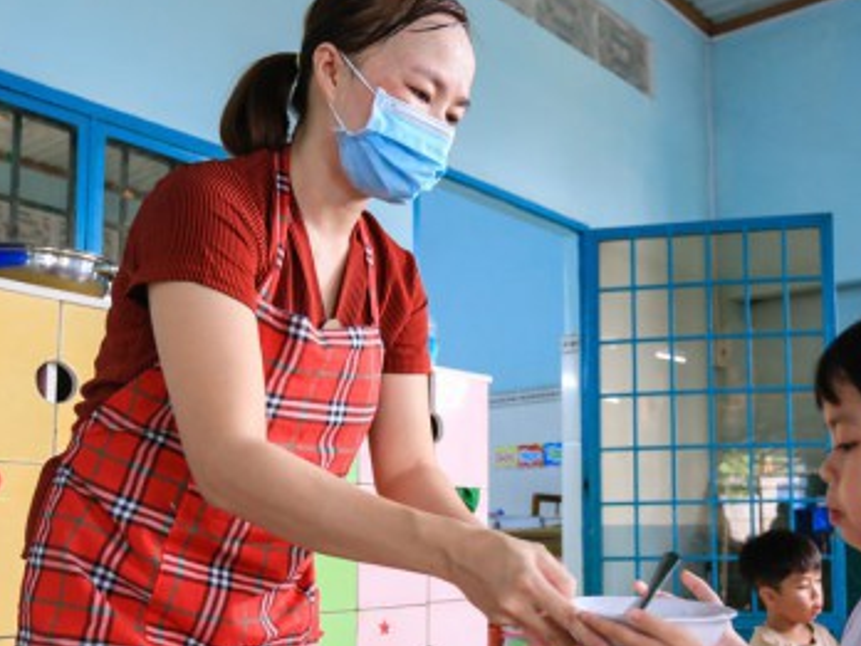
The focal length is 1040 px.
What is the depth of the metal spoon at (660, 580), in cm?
118.4
